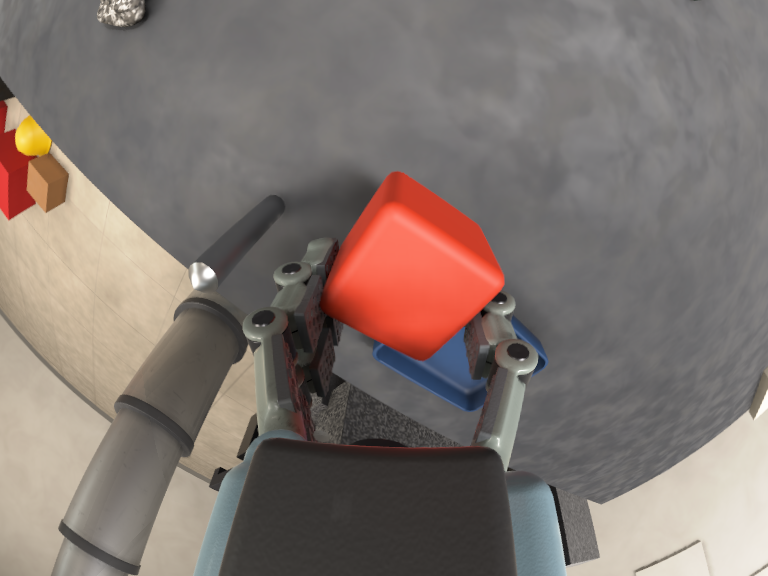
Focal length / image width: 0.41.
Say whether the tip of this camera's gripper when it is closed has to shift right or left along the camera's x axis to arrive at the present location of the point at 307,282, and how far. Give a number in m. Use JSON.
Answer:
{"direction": "left", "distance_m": 0.036}

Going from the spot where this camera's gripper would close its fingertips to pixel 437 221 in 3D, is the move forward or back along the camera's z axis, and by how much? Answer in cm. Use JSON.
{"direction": "back", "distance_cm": 4.8}

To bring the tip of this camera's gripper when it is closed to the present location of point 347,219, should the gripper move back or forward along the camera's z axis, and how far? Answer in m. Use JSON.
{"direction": "forward", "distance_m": 0.052}

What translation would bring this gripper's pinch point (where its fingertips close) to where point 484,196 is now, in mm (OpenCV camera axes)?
(56, -57, 37)

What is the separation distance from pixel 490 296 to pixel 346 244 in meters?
0.06

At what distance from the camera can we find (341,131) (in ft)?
0.55

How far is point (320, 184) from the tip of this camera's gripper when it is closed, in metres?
0.09

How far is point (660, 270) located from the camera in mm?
198

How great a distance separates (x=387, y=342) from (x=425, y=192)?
6.0cm

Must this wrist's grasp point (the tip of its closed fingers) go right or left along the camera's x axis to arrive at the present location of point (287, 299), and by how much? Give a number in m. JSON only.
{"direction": "left", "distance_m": 0.040}

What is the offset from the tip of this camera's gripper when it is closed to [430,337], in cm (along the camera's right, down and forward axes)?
(1.0, 1.8, -3.2)

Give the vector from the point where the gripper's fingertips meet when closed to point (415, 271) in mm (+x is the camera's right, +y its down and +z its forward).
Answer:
(3, -5, -48)

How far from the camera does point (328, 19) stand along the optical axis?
12.8 centimetres

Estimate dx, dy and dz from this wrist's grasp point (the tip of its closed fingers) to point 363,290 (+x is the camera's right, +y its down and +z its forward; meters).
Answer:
(-0.013, 0.001, -0.042)

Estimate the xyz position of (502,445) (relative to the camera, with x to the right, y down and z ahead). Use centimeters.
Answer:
(3.1, 4.1, 7.2)

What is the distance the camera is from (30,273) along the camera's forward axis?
4.085ft

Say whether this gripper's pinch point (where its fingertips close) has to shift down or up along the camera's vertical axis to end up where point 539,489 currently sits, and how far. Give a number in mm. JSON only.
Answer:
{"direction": "down", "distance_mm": 37}

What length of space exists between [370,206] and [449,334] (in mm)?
57

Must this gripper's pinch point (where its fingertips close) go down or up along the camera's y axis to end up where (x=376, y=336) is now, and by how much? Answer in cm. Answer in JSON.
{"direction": "down", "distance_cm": 1.8}

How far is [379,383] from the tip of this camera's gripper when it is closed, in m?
0.17
